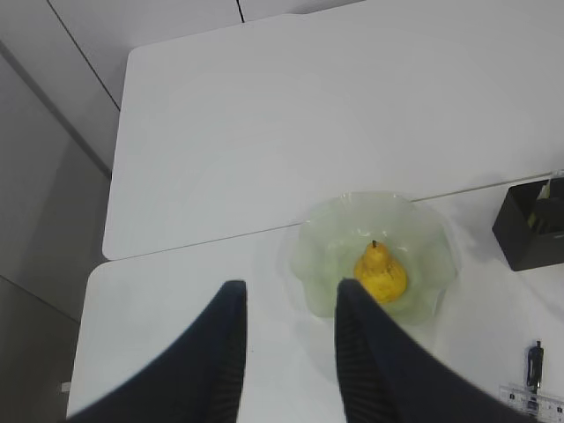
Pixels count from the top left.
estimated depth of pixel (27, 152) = 113.1 cm
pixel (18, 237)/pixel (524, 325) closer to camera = Pixel (524, 325)
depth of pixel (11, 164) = 108.5 cm
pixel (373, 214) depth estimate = 66.4 cm
